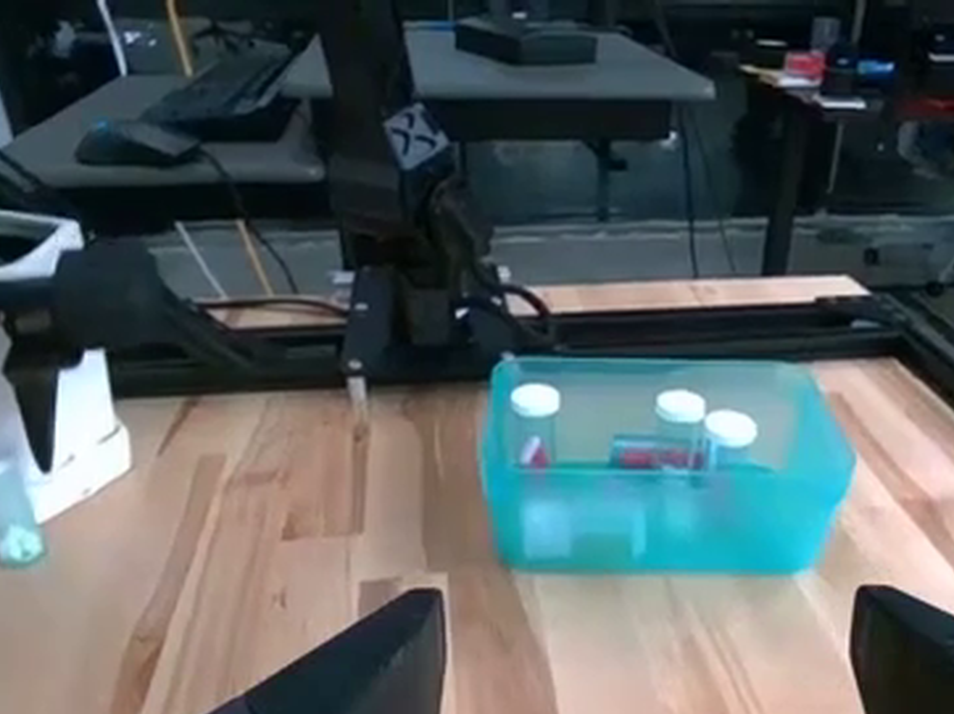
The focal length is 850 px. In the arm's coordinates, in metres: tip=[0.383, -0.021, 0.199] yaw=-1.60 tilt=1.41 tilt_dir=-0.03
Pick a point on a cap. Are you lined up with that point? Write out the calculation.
Cap: at (536, 399)
Spot straight below the gripper: below the image
Error right in the image: about -0.033 m
Error up in the image: about 0.336 m
Image right, in the arm's axes = (cos(yaw), sin(yaw)) = (cos(-1.60), sin(-1.60)) = (-0.029, -1.000)
Image up, in the arm's axes = (-sin(yaw), cos(yaw)) = (1.000, -0.029)
Move = error right * image right + error up * image up = -0.033 * (-0.029, -1.000) + 0.336 * (1.000, -0.029) = (0.337, 0.023) m
Goal = tip + move = (0.383, -0.021) + (0.337, 0.023) = (0.720, 0.002) m
Length of the move = sqrt(0.337^2 + 0.023^2) = 0.338 m
Lined up (within 0.02 m)? 0.338 >= 0.02, so no
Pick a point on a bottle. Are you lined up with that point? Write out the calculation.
Bottle: at (681, 407)
Spot straight below the gripper: below the image
Error right in the image: about 0.044 m
Error up in the image: about 0.326 m
Image right, in the arm's axes = (cos(yaw), sin(yaw)) = (cos(-1.60), sin(-1.60)) = (-0.029, -1.000)
Image up, in the arm's axes = (-sin(yaw), cos(yaw)) = (1.000, -0.029)
Move = error right * image right + error up * image up = 0.044 * (-0.029, -1.000) + 0.326 * (1.000, -0.029) = (0.325, -0.053) m
Goal = tip + move = (0.383, -0.021) + (0.325, -0.053) = (0.708, -0.074) m
Length of the move = sqrt(0.325^2 + (-0.053)^2) = 0.329 m
Lined up (within 0.02 m)? 0.329 >= 0.02, so no
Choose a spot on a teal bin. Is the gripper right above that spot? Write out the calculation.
Teal bin: at (633, 488)
Spot straight below the gripper: below the image
Error right in the image: about 0.017 m
Error up in the image: about 0.264 m
Image right, in the arm's axes = (cos(yaw), sin(yaw)) = (cos(-1.60), sin(-1.60)) = (-0.029, -1.000)
Image up, in the arm's axes = (-sin(yaw), cos(yaw)) = (1.000, -0.029)
Move = error right * image right + error up * image up = 0.017 * (-0.029, -1.000) + 0.264 * (1.000, -0.029) = (0.264, -0.025) m
Goal = tip + move = (0.383, -0.021) + (0.264, -0.025) = (0.647, -0.046) m
Length of the move = sqrt(0.264^2 + (-0.025)^2) = 0.265 m
Lined up (within 0.02 m)? 0.265 >= 0.02, so no
